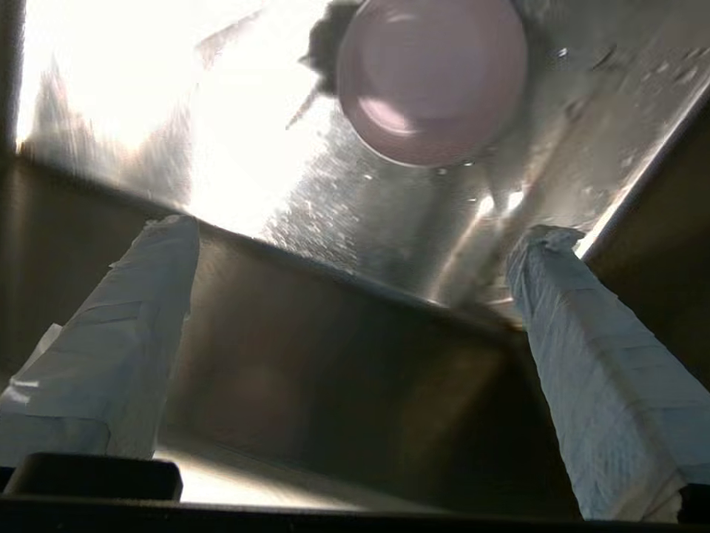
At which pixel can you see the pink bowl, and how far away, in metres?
(431, 78), 0.364 metres

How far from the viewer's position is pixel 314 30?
356 millimetres

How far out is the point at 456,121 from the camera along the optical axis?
371mm

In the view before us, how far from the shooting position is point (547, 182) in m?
0.403

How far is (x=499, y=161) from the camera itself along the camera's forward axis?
396 mm

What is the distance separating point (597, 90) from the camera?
0.380 metres

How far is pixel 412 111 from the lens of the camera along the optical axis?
0.369m

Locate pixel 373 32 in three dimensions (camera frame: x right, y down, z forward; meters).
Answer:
(0.013, -0.172, 0.351)

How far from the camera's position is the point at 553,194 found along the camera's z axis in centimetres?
40.6

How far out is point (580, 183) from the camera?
40.5cm

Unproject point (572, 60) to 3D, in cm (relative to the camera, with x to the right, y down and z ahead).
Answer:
(16.2, -15.4, 37.2)
